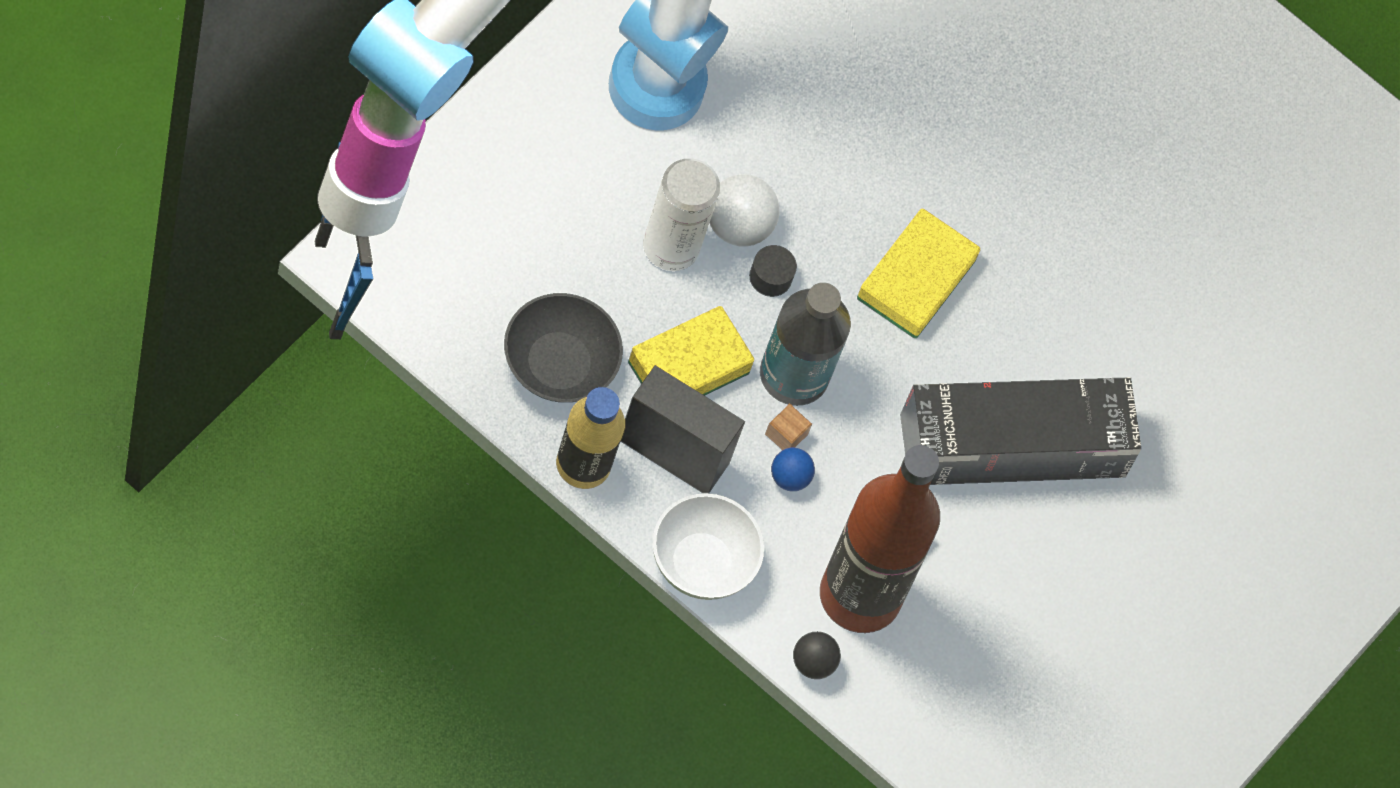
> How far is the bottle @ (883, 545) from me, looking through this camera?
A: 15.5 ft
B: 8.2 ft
A
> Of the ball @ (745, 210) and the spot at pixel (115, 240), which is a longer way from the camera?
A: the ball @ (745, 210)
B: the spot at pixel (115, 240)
B
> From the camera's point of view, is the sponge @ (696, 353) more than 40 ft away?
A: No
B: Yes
A
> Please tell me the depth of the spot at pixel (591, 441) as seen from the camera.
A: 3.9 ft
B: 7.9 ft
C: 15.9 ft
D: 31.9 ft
C
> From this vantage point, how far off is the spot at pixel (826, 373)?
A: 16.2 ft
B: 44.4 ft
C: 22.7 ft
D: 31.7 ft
A
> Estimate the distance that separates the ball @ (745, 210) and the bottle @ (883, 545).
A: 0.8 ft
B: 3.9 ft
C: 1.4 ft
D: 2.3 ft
C
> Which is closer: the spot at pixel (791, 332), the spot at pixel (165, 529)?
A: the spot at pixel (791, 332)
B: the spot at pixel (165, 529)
A
